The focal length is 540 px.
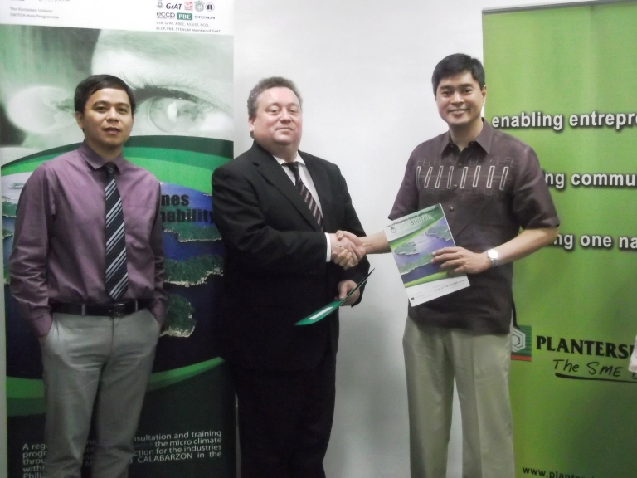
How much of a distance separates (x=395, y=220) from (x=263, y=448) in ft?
3.46

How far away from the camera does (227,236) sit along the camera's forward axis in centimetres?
208

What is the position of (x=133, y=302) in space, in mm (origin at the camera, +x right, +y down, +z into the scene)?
(-711, 246, 2142)

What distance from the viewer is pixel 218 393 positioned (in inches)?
96.4

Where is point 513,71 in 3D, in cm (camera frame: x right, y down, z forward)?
(88, -75, 236)

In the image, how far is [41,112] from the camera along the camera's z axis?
2294mm

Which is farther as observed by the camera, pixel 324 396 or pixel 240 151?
pixel 240 151

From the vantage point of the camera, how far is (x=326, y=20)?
281 centimetres

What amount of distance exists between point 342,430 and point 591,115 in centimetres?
201

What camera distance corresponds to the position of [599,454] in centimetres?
236

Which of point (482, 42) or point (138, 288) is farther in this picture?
point (482, 42)

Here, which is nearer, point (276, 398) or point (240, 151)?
point (276, 398)

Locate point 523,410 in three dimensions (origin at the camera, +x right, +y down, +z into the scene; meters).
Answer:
(0.96, 0.80, 2.46)

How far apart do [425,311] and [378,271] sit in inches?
31.1

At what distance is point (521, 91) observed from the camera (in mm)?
2354

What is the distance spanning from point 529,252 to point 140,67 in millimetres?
1771

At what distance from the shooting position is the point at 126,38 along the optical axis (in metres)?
2.32

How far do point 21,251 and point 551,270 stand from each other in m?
2.14

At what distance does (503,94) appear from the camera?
7.83 feet

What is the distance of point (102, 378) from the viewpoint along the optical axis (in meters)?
2.14

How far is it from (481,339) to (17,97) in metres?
2.09
